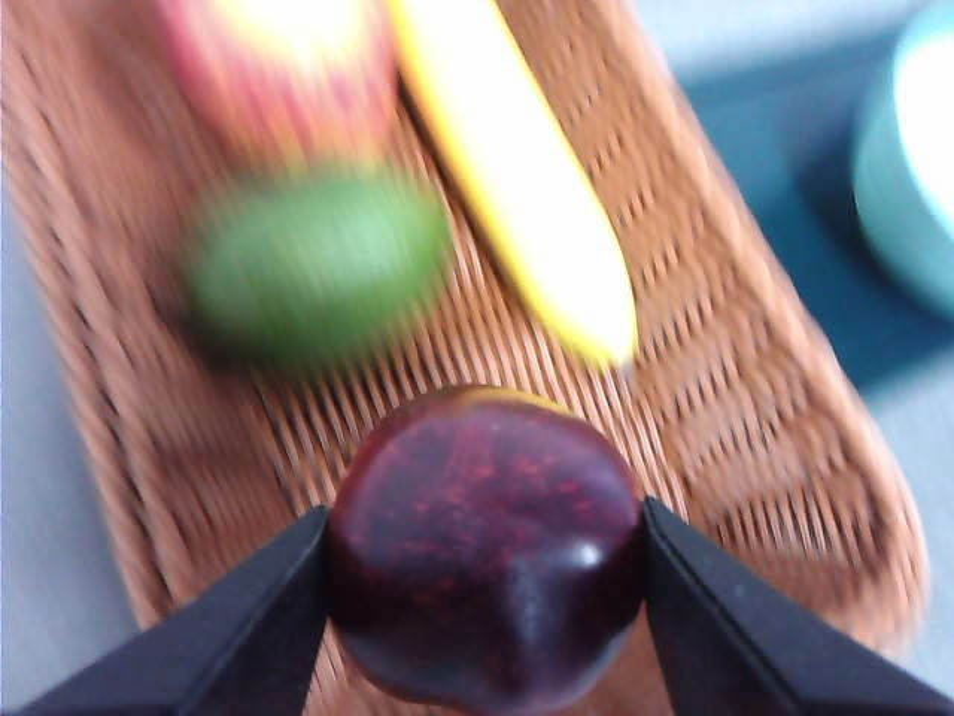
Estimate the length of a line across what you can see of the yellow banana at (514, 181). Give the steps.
True size ≈ 4.2 cm
Endpoints: (467, 207), (573, 151)
Size in pixels = √((573 − 467)² + (207 − 151)²) = 120 px
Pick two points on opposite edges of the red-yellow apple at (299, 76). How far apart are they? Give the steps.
True size ≈ 6.2 cm
Endpoints: (184, 76), (392, 76)
Size in pixels = 392 − 184 = 208 px
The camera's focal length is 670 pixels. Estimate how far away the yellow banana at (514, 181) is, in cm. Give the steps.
Distance = focal length × true size / size in pixels = 670 × 4.2 / 120 = 23.4 cm
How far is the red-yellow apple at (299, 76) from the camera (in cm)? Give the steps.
Distance = focal length × true size / size in pixels = 670 × 6.2 / 208 = 20.0 cm
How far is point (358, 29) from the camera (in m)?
0.202
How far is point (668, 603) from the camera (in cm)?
10.1
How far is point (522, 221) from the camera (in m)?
0.223
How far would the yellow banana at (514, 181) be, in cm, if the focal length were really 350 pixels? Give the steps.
Distance = focal length × true size / size in pixels = 350 × 4.2 / 120 = 12.2 cm
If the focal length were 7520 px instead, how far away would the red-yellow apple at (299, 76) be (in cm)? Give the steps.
Distance = focal length × true size / size in pixels = 7520 × 6.2 / 208 = 224.2 cm
